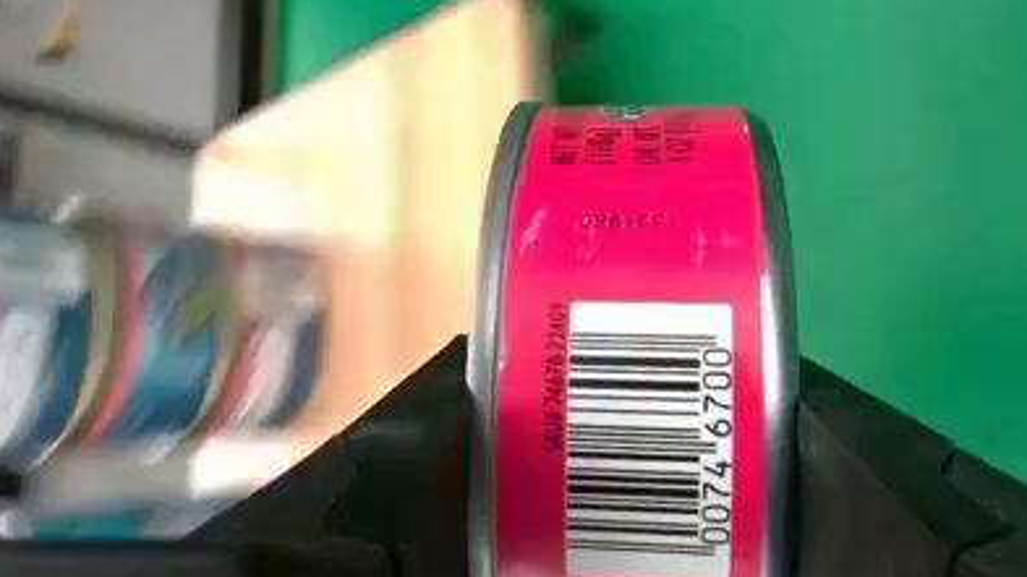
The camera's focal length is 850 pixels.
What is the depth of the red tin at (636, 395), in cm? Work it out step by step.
True size: about 3.2 cm
Endpoints: (471, 395), (795, 395)
Size in the image = 795 - 471 = 324 px
Depth = focal length * true size / size in the image = 850 * 3.2 / 324 = 8.4 cm
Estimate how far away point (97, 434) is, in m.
0.260
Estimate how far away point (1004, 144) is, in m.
0.226
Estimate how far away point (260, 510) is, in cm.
6.2
